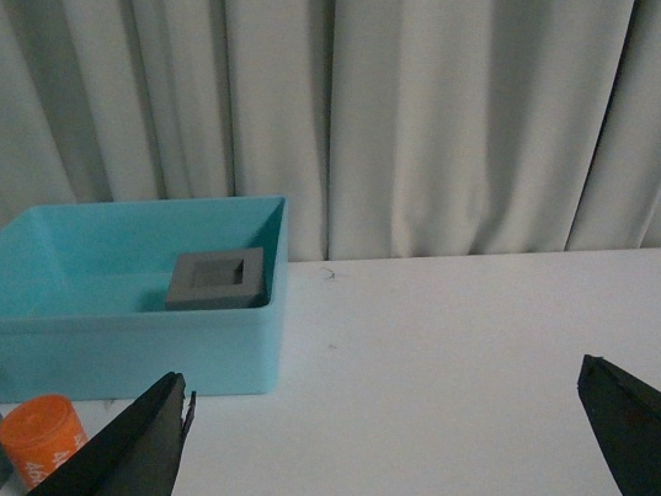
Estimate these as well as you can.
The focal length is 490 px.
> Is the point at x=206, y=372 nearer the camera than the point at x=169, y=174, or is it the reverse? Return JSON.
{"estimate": "point at x=206, y=372"}
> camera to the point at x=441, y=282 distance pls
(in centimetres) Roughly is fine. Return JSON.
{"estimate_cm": 61}
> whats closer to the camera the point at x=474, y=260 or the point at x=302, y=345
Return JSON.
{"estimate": "point at x=302, y=345"}
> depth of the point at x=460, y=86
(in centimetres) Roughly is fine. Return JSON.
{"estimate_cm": 56}
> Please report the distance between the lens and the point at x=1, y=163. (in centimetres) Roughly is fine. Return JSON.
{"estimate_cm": 57}
